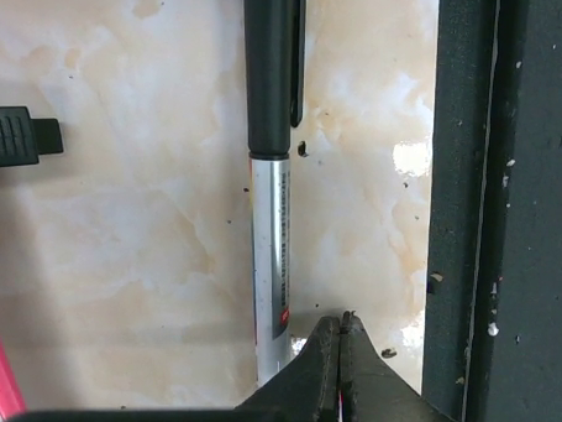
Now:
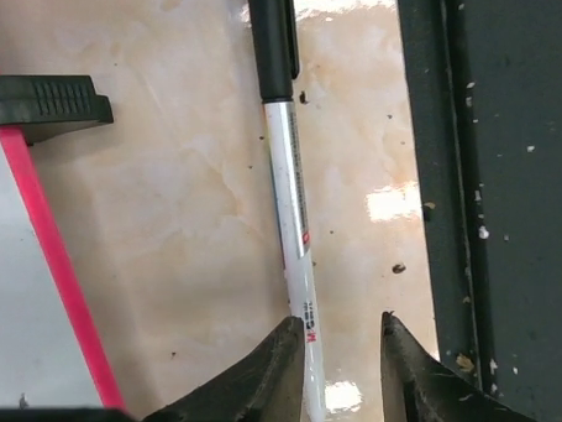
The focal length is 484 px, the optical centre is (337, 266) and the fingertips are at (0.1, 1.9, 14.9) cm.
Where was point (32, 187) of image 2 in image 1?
out of view
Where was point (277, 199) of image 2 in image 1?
[255, 270]
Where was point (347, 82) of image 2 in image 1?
[360, 137]
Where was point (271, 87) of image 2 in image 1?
[261, 141]
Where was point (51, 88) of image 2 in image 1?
out of view
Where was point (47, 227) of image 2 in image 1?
out of view
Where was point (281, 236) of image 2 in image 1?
[255, 309]
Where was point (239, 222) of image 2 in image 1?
[208, 281]
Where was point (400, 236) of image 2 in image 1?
[396, 320]
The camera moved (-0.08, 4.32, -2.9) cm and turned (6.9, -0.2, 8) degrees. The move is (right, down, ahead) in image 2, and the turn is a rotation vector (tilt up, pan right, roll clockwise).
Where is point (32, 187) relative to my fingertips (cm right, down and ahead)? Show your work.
In image 1: out of view, so can't triangulate
Depth ≈ 13.8 cm
Right of the camera = (x − centre x) × depth ÷ focal length = (32 − 337) × 13.8 ÷ 484 = -8.7 cm
Down from the camera = (y − centre y) × depth ÷ focal length = (187 − 266) × 13.8 ÷ 484 = -2.3 cm
Offset = (right, down, depth) − fingertips = (-8.7, -2.3, 13.8) − (0.1, 1.9, 14.9) = (-8.8, -4.2, -1.1) cm
Between the fingers? no
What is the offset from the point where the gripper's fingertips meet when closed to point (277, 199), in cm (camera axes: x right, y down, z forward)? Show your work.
In image 1: (255, 270)
Lens distortion: small
Corrected for the turn = (255, 270) rotated by (-6.9, 0.2, -8) degrees = (261, 340)
Parallax in y = 340 − 199 = 141 px
Pixels from centre = 340 − 266 = 74 px
Depth = (focal length × move down − pixels from centre × move ahead) ÷ parallax = (484 × 4.32 − 74 × (-2.9)) ÷ 141 = (2090.88 − (-214.6)) ÷ 141 = 2305.48 ÷ 141 = 16.4 cm
Right of the camera = (x − centre x) × depth ÷ focal length = (277 − 337) × 16.4 ÷ 484 = -2.0 cm
Down from the camera = (y − centre y) × depth ÷ focal length = (199 − 266) × 16.4 ÷ 484 = -2.3 cm
Offset = (right, down, depth) − fingertips = (-2.0, -2.3, 16.4) − (0.1, 1.9, 14.9) = (-2.1, -4.2, 1.5) cm
Between the fingers? no
